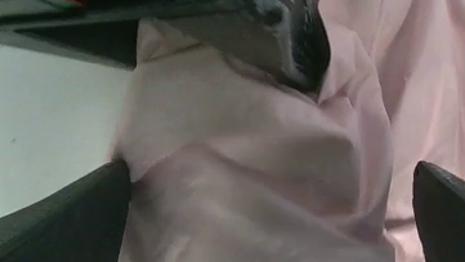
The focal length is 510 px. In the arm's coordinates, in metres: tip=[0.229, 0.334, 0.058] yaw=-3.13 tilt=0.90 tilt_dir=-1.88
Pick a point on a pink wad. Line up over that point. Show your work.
Pink wad: pixel (272, 204)
Going straight down, the gripper lands at: (266, 172)
Offset right in the picture: about -0.005 m
Offset up in the picture: about -0.006 m
Picture right, in the arm's axes = (cos(yaw), sin(yaw)) = (cos(-3.13), sin(-3.13)) = (-1.000, -0.012)
Picture up, in the arm's axes = (-sin(yaw), cos(yaw)) = (0.012, -1.000)
Move = offset right * picture right + offset up * picture up = -0.005 * (-1.000, -0.012) + (-0.006) * (0.012, -1.000) = (0.005, 0.006) m
New position = tip + move = (0.229, 0.334) + (0.005, 0.006) = (0.234, 0.340) m
Distance to move = sqrt(0.005^2 + 0.006^2) = 0.008 m
Lined up to begin with (within 0.02 m)? 0.008 < 0.02, so yes
